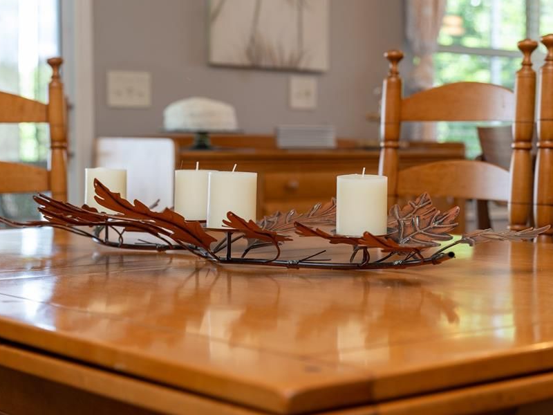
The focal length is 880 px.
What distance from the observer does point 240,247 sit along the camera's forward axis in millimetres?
1312

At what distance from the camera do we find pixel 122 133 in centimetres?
336

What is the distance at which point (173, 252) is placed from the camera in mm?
1249

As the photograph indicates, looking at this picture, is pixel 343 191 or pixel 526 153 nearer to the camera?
pixel 343 191

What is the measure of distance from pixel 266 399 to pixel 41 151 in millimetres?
2933

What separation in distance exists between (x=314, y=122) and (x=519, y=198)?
2210 mm

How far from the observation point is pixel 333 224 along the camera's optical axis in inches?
48.0

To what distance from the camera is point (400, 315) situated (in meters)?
0.77

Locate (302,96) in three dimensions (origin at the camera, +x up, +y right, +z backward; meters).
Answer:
(0.49, 0.11, -3.83)

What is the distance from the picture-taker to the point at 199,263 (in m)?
1.13

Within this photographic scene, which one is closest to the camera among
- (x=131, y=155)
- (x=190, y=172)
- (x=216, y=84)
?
(x=190, y=172)

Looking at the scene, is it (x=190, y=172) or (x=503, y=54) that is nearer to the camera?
(x=190, y=172)

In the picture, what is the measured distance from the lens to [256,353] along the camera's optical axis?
0.62 meters

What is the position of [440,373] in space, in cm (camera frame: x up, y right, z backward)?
(-11, 11, -59)

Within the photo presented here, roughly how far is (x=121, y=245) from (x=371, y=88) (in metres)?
2.93

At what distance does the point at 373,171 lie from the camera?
336cm

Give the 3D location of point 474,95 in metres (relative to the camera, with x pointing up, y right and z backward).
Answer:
(0.23, 0.41, -1.82)

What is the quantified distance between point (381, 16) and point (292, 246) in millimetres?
2959

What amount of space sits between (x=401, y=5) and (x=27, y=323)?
3.67 m

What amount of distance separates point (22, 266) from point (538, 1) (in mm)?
4252

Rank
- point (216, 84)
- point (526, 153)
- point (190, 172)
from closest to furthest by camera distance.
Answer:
point (190, 172)
point (526, 153)
point (216, 84)

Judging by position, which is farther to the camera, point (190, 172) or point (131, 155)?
point (131, 155)

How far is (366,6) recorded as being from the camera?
4.02 metres
